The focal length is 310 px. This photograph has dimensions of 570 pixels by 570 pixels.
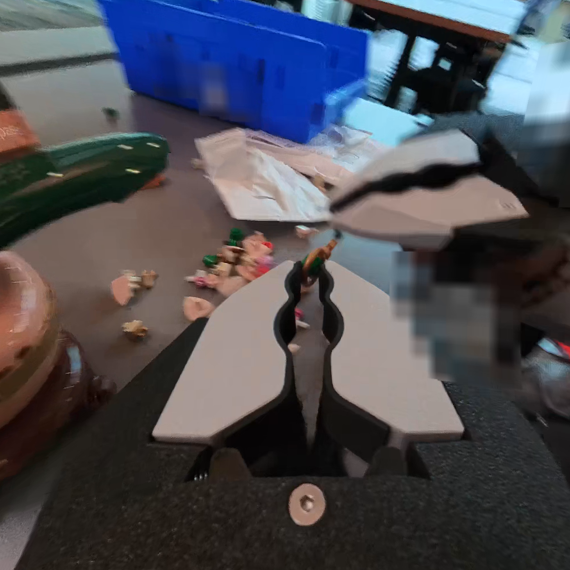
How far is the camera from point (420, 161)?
15.2 centimetres

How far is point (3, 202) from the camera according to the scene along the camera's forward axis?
100 millimetres

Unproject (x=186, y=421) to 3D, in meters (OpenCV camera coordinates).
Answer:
(-0.020, 0.029, 0.068)

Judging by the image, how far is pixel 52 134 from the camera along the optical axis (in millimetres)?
338

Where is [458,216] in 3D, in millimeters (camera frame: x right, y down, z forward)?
(79, -31, 137)

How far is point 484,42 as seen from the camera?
4.041 ft

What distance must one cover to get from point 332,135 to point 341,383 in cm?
41.8

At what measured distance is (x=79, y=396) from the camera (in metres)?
0.14

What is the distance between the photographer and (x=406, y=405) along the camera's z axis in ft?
0.22

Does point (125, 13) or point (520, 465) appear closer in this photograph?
point (520, 465)

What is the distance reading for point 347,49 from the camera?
1.519ft

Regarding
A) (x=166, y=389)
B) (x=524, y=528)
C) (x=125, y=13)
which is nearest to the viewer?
(x=524, y=528)

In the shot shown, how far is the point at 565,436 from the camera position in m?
0.21

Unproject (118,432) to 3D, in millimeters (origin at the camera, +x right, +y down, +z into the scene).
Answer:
(-34, 30, 67)

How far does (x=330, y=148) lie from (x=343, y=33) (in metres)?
0.22

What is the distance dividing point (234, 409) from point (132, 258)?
19.3 cm

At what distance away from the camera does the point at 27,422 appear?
0.423ft

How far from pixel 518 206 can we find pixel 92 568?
185mm

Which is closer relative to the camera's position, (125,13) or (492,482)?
(492,482)

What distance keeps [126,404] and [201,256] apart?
0.18 metres

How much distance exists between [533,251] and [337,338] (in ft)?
0.40

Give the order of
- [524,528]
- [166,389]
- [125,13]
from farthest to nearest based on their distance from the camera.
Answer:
1. [125,13]
2. [166,389]
3. [524,528]

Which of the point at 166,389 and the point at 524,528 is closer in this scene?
the point at 524,528
